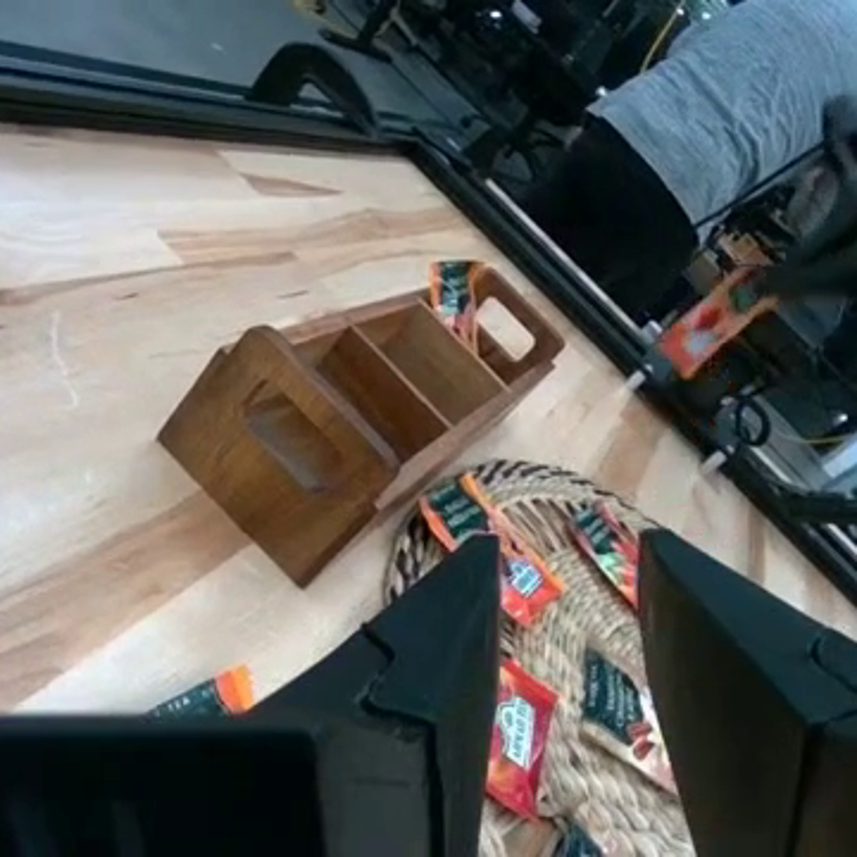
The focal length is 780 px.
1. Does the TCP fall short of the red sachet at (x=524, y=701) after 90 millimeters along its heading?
Yes.
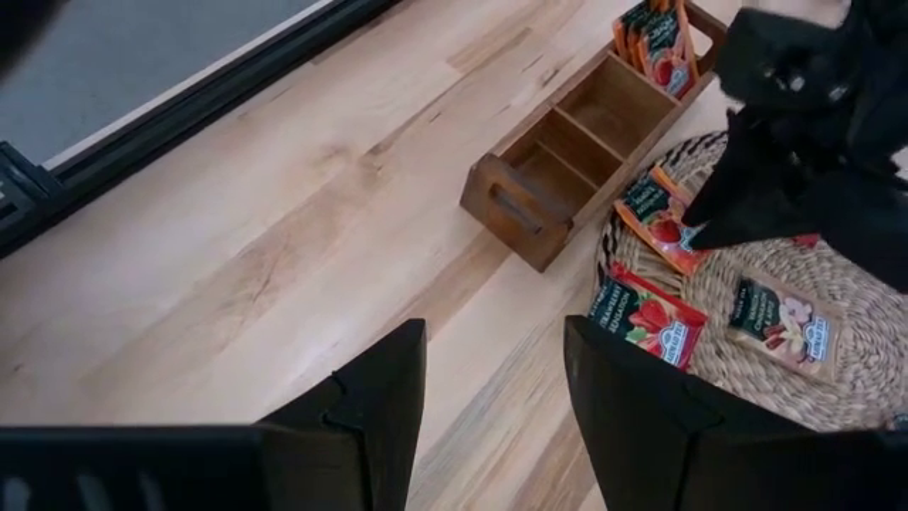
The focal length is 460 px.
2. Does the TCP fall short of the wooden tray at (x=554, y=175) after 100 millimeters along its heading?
Yes.
